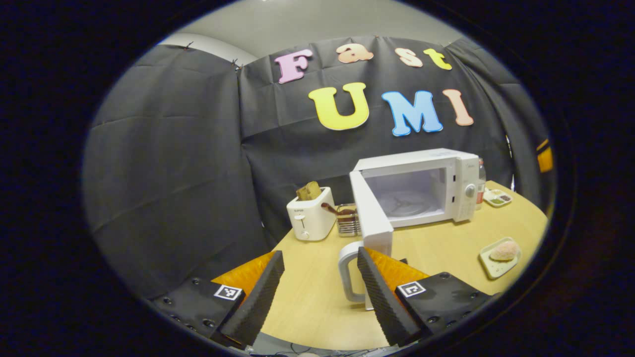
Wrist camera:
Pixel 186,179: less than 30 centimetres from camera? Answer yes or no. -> No
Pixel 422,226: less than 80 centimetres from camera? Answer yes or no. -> Yes
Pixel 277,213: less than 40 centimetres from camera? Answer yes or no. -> No
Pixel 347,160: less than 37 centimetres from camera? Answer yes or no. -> No
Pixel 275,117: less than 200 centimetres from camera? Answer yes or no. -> Yes
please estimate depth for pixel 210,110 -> About 68.4 centimetres from the camera.
